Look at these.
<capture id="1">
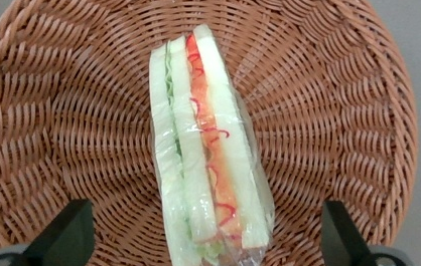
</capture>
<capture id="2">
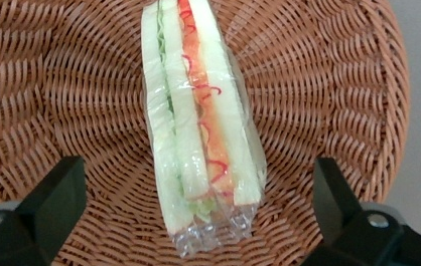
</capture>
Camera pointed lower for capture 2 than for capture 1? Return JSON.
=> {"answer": "yes"}
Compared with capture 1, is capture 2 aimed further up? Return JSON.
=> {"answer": "no"}
